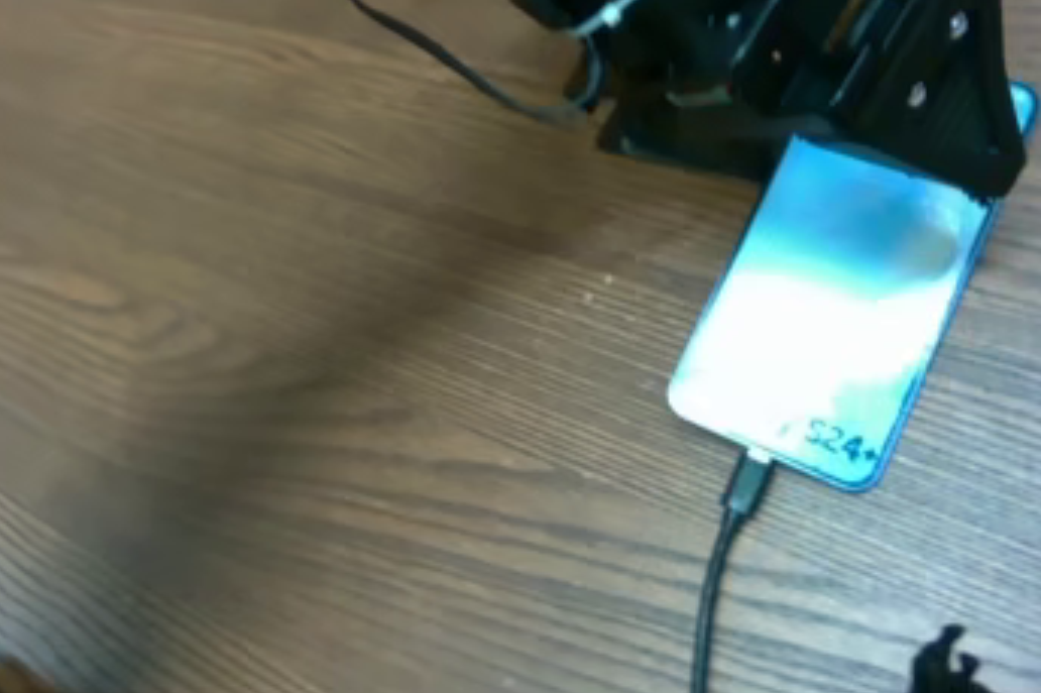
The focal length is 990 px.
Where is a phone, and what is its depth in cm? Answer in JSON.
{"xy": [827, 316], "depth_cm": 35.2}
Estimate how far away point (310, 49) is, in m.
0.510
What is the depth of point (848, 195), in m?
0.360
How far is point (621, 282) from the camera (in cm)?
39.8
